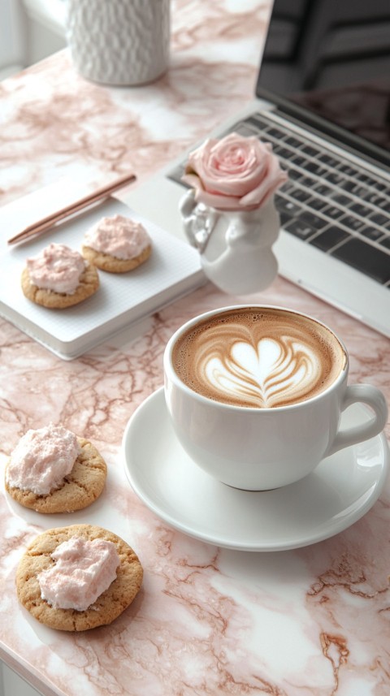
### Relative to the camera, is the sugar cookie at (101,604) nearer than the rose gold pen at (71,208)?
yes

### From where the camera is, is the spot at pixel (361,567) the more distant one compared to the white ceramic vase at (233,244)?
no

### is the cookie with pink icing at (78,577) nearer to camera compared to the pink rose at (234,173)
yes

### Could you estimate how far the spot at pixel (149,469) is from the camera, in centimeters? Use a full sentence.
The estimated depth of the spot at pixel (149,469) from the camera is 79.1 cm.

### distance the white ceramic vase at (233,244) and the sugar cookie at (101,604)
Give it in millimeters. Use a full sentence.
distance from the white ceramic vase at (233,244) to the sugar cookie at (101,604) is roughly 288 mm

